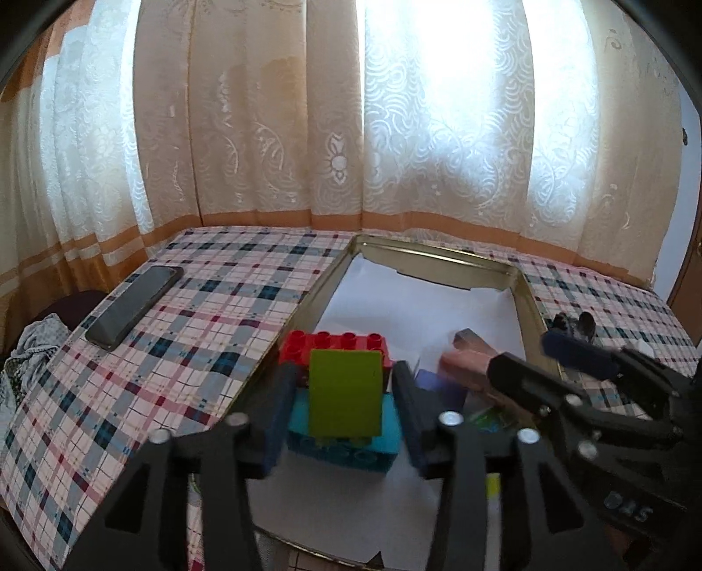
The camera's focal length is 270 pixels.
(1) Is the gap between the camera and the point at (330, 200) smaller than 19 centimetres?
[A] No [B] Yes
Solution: [A] No
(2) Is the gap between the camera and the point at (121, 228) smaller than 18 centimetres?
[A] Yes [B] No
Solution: [B] No
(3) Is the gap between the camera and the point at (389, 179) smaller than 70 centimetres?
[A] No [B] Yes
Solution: [B] Yes
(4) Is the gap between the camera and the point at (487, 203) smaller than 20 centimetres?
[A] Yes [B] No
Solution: [B] No
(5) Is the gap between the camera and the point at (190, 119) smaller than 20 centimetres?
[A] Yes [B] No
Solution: [B] No
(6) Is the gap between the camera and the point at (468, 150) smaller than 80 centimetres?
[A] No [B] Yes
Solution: [B] Yes
